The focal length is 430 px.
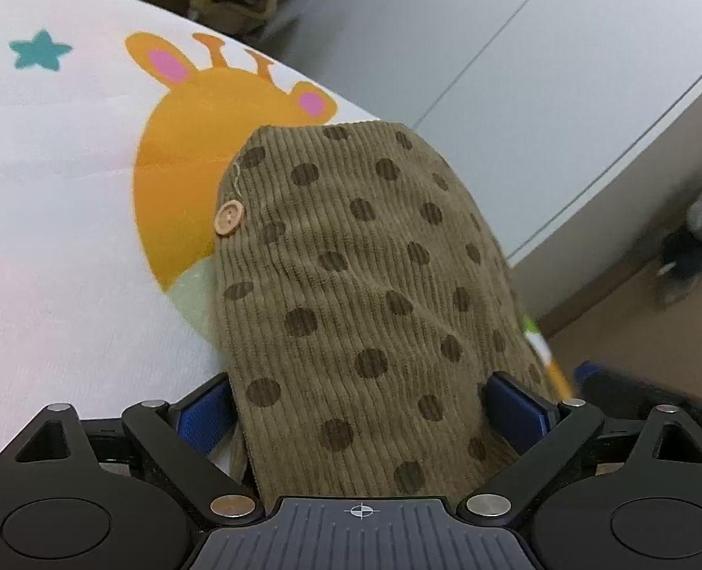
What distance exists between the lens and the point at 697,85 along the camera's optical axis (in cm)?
47.0

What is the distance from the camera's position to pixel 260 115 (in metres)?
0.283

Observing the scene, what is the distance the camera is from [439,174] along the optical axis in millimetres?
179

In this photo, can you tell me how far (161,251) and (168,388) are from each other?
0.212 feet

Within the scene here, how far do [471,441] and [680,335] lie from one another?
3.627ft

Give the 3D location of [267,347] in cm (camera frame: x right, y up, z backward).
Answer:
(-2.4, -1.8, -12.3)

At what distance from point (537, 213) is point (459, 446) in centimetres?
68.3

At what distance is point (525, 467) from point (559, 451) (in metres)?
0.010

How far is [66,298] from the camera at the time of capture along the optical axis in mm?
140

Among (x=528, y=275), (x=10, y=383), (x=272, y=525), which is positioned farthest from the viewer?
(x=528, y=275)

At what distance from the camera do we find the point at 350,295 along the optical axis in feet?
0.435

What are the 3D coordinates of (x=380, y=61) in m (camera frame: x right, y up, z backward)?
(0.074, 0.575, -1.011)

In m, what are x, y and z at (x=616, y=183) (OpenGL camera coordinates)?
(0.448, 0.169, -0.619)

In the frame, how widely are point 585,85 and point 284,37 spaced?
3.720ft

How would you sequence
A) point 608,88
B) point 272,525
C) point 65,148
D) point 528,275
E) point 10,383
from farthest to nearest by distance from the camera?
point 528,275
point 608,88
point 65,148
point 10,383
point 272,525

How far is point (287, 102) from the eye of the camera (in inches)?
12.34

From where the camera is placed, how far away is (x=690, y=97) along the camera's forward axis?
48.3 cm

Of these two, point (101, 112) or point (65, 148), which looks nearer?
point (65, 148)

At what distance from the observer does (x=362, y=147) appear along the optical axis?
0.557ft

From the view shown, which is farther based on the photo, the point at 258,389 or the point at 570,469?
the point at 258,389

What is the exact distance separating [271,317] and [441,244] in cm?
7.0

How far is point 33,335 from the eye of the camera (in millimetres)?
124

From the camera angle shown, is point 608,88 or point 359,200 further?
point 608,88
